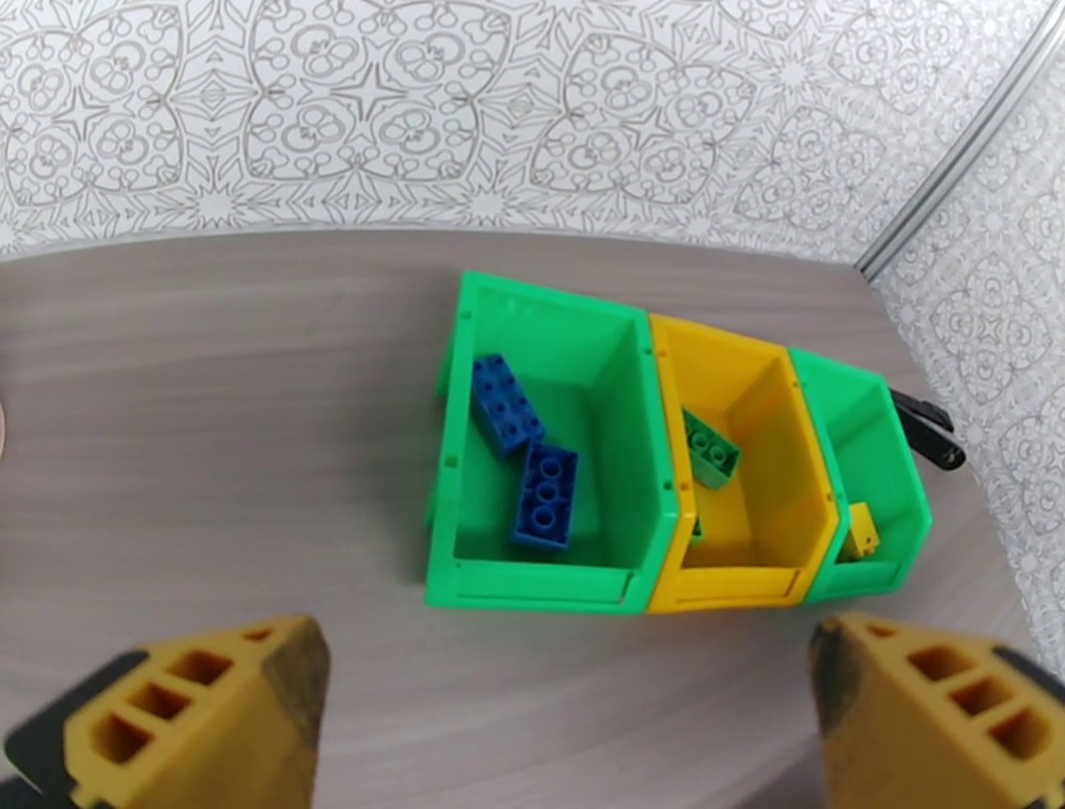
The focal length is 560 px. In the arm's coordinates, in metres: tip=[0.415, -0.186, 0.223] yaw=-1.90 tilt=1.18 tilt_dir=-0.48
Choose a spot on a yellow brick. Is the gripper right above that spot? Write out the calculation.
Yellow brick: pixel (861, 527)
Spot straight below the gripper: (418, 715)
Error right in the picture: about 0.315 m
Error up in the picture: about 0.131 m
Picture right, in the arm's axes = (cos(yaw), sin(yaw)) = (cos(-1.90), sin(-1.90)) = (-0.323, -0.946)
Picture up, in the arm's axes = (-sin(yaw), cos(yaw)) = (0.946, -0.323)
Move = error right * picture right + error up * picture up = 0.315 * (-0.323, -0.946) + 0.131 * (0.946, -0.323) = (0.022, -0.340) m
New position = tip + move = (0.415, -0.186) + (0.022, -0.340) = (0.437, -0.526) m
Distance to move = sqrt(0.022^2 + (-0.340)^2) = 0.341 m
Lined up (within 0.02 m)? 0.341 >= 0.02, so no
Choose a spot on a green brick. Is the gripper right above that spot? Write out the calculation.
Green brick: pixel (710, 450)
Spot straight below the gripper: (418, 715)
Error right in the picture: about 0.178 m
Error up in the picture: about 0.184 m
Picture right, in the arm's axes = (cos(yaw), sin(yaw)) = (cos(-1.90), sin(-1.90)) = (-0.323, -0.946)
Picture up, in the arm's axes = (-sin(yaw), cos(yaw)) = (0.946, -0.323)
Move = error right * picture right + error up * picture up = 0.178 * (-0.323, -0.946) + 0.184 * (0.946, -0.323) = (0.117, -0.228) m
New position = tip + move = (0.415, -0.186) + (0.117, -0.228) = (0.532, -0.414) m
Distance to move = sqrt(0.117^2 + (-0.228)^2) = 0.256 m
Lined up (within 0.02 m)? 0.256 >= 0.02, so no
